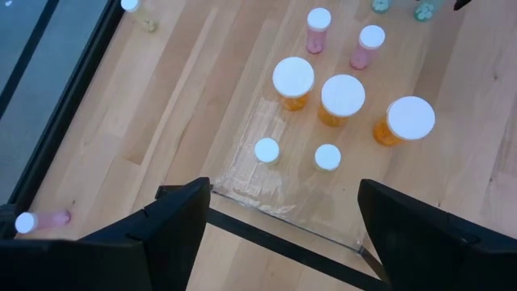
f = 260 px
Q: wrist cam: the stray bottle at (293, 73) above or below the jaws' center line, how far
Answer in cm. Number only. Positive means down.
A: -3.5
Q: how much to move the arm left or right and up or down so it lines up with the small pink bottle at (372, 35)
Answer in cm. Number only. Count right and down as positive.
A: 11.3, -7.4
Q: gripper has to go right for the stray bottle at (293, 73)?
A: Yes.
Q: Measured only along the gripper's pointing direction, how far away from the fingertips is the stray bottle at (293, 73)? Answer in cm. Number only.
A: 20.1
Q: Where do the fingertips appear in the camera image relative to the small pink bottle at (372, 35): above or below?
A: Below.
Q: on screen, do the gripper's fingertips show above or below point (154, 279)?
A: Above.
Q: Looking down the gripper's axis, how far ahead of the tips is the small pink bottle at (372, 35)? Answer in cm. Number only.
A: 21.6
